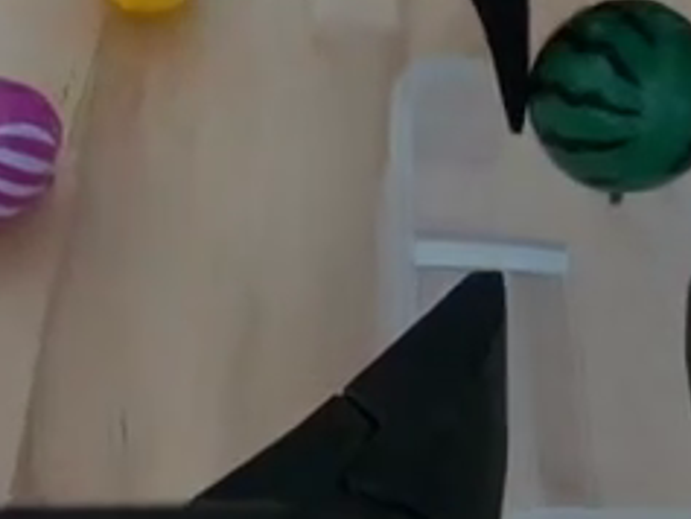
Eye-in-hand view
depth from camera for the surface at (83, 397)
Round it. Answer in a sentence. The distance between the lens and the surface at (83, 397) is 36 cm.
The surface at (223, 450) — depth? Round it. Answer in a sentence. Relative to the camera, the surface at (223, 450) sits at a depth of 36 cm.
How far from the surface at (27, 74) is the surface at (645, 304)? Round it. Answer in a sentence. Between the surface at (645, 304) and the surface at (27, 74), the distance is 29 cm.
